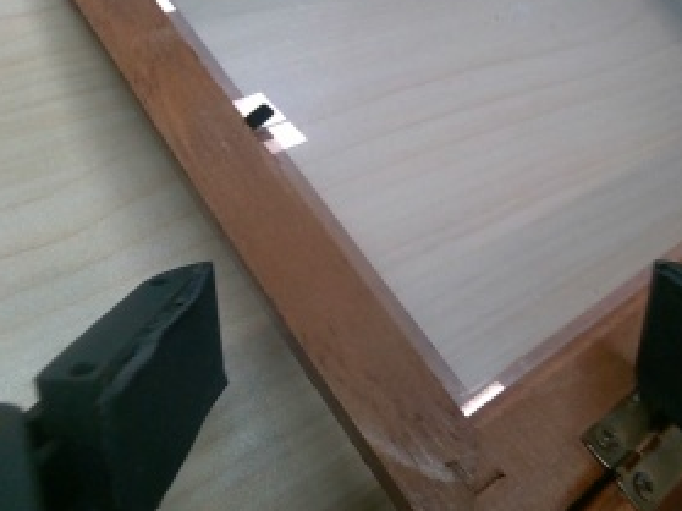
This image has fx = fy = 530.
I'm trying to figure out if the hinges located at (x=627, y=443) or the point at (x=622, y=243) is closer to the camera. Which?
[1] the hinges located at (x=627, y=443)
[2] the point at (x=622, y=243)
[1]
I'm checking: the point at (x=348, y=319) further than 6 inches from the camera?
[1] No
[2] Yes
[1]
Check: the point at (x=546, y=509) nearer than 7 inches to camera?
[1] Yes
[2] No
[1]
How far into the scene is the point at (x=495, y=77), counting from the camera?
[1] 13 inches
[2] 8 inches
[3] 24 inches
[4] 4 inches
[2]
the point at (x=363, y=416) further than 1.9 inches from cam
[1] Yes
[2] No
[1]
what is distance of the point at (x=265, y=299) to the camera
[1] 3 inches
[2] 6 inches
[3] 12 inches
[1]
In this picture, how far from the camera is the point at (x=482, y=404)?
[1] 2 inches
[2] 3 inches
[2]
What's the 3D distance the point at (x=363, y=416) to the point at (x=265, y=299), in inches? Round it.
1 inch
